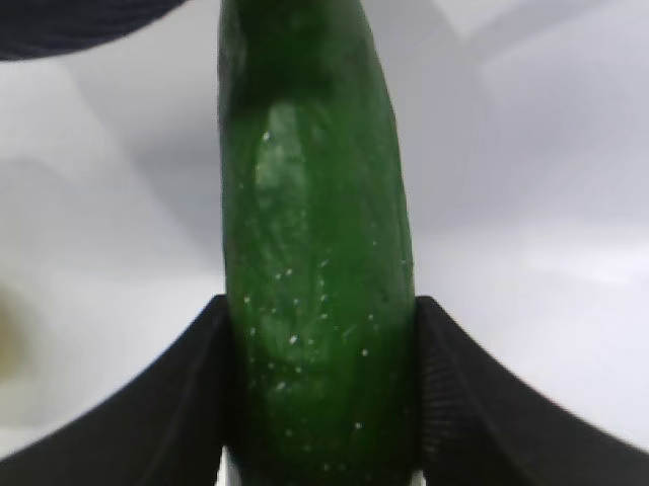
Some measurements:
Straight-line distance, the surface at <158, 321> to the surface at <544, 43>: 18 centimeters.
Between the surface at <110, 217> and the surface at <115, 463>, the one closer to the camera is the surface at <115, 463>.
Measured from the camera, the surface at <188, 201> is 18 centimeters away.
As far as I can tell, the surface at <269, 25> is 11 centimeters from the camera.
The straight-line distance between the surface at <188, 201> and the surface at <110, 217> is 3 centimeters.
From the lens, the surface at <158, 321> is about 17 centimeters away.
